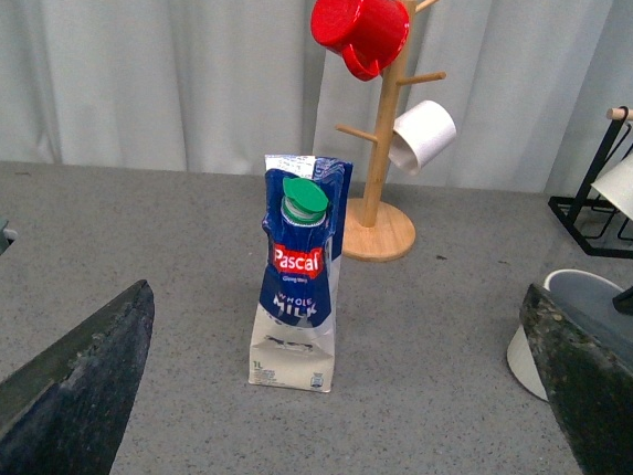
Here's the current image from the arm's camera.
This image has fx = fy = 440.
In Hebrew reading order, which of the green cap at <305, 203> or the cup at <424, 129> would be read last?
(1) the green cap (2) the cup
1
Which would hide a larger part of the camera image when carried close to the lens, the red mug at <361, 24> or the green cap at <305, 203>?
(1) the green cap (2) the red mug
2
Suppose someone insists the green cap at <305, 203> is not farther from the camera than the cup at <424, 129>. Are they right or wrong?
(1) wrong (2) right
2
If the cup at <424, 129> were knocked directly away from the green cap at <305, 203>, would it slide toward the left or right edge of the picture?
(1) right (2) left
1
